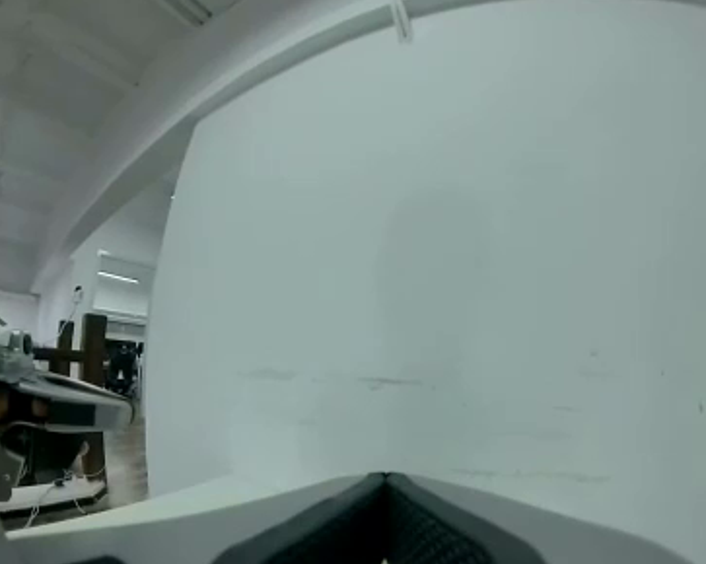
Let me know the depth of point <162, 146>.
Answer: about 152.5 cm
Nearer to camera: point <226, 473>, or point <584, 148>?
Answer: point <584, 148>
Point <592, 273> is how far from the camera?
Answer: about 40.7 cm
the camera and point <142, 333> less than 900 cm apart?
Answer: yes
